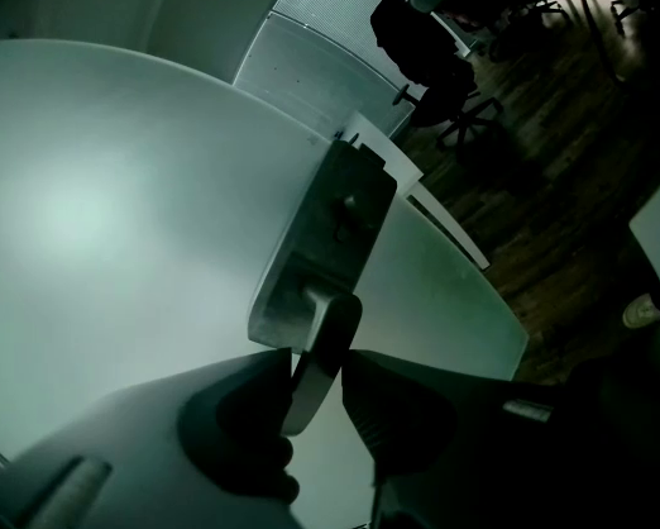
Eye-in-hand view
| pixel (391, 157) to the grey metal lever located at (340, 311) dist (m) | 0.77 |
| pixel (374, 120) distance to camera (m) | 2.22 |
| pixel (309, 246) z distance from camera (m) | 0.12 |
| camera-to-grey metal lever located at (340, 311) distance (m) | 0.10 |
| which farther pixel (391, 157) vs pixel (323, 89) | pixel (323, 89) |
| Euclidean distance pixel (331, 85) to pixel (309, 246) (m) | 2.87 |
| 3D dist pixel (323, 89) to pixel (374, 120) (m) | 0.81 |
